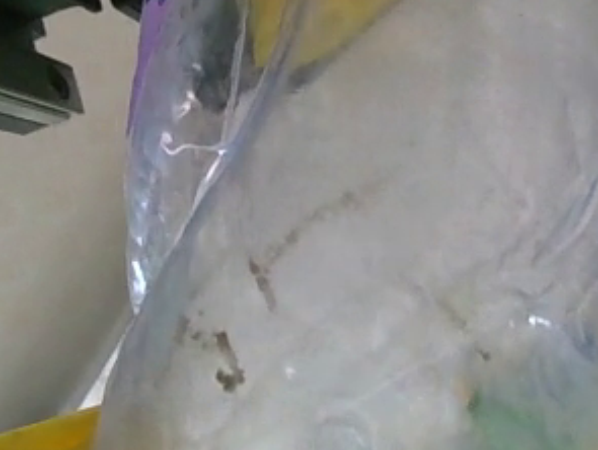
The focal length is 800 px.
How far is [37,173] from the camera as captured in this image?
667 mm

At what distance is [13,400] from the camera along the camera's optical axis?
0.709 meters

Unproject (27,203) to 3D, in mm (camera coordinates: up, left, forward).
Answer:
(19, 218, 670)

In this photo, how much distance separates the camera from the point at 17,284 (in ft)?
2.239

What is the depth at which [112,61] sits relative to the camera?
2.239 feet

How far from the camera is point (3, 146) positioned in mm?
642

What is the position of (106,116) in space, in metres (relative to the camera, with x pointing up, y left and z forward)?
(0.094, 0.164, 0.694)

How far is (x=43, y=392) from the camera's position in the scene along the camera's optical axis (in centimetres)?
72.6

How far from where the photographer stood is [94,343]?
746mm

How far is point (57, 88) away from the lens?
0.419 ft
